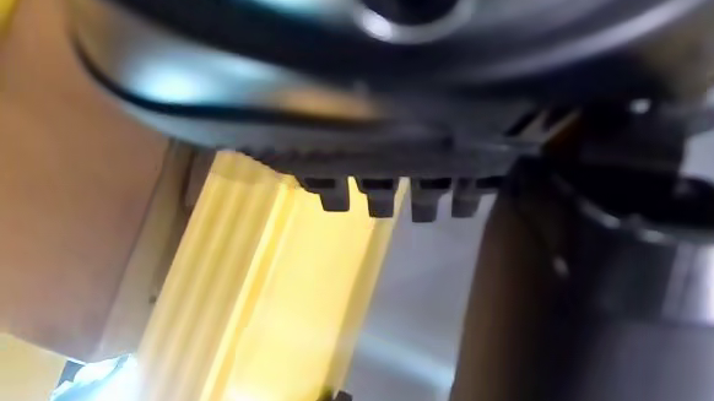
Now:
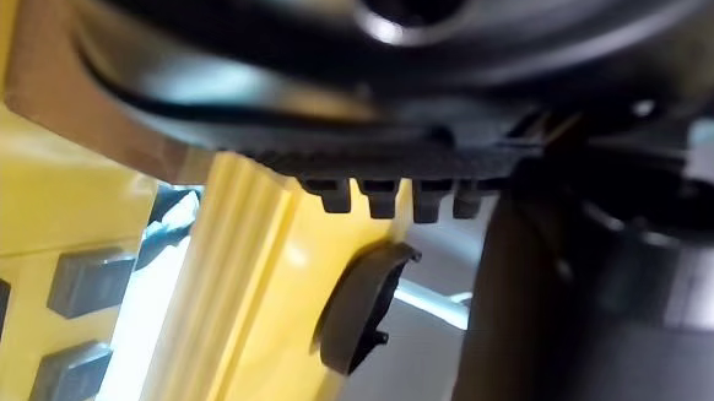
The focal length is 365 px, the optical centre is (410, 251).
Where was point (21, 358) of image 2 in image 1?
out of view
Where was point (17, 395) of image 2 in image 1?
out of view
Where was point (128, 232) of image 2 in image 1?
[32, 400]
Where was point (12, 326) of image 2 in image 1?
out of view
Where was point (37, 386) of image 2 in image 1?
out of view
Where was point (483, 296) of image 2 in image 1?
on the gripper
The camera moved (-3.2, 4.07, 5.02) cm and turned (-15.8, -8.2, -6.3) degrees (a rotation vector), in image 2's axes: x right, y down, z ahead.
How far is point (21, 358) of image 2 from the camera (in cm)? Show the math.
In image 1: out of view, so can't triangulate
Estimated depth ≈ 65.4 cm
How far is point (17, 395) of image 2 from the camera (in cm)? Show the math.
In image 1: out of view, so can't triangulate
Estimated depth ≈ 67.1 cm
